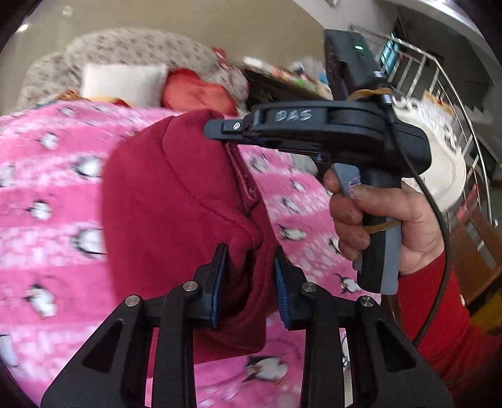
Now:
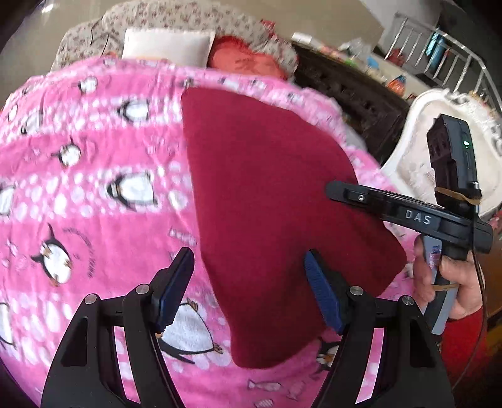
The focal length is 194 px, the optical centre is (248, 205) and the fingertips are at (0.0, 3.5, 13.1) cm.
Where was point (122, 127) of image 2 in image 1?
[79, 184]
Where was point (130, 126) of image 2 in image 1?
[85, 183]
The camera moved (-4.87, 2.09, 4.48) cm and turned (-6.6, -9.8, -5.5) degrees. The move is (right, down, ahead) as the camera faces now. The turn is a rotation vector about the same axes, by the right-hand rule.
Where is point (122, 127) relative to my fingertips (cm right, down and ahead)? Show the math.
Match in image 1: (79, 184)
Lens distortion: too large to triangulate
Estimated depth ≈ 20.4 cm
Right of the camera ≈ -16.9 cm
Down from the camera ≈ -10.4 cm
Offset = (right, down, depth) − fingertips = (-16.9, -10.4, 20.4) − (0.0, 3.5, 13.1) = (-16.9, -13.9, 7.3) cm
Would closing now pinch that exact spot? no
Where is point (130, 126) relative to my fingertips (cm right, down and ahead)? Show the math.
Match in image 1: (85, 183)
Lens distortion: too large to triangulate
Estimated depth ≈ 20.9 cm
Right of the camera ≈ -15.9 cm
Down from the camera ≈ -10.6 cm
Offset = (right, down, depth) − fingertips = (-15.9, -10.6, 20.9) − (0.0, 3.5, 13.1) = (-15.9, -14.1, 7.8) cm
Would closing now pinch that exact spot? no
